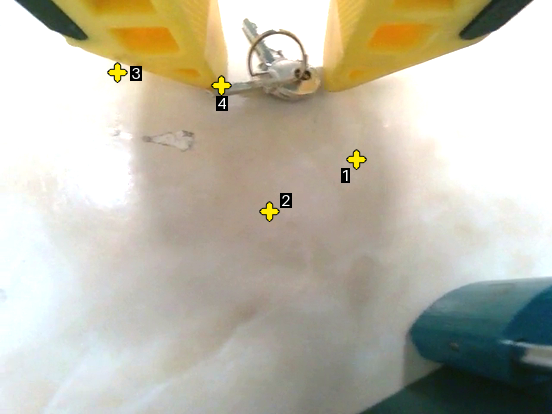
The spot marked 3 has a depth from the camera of 8.7 centimetres.
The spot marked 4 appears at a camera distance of 8.7 centimetres.
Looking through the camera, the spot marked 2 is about 7.9 centimetres away.
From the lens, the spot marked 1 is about 8.7 centimetres away.
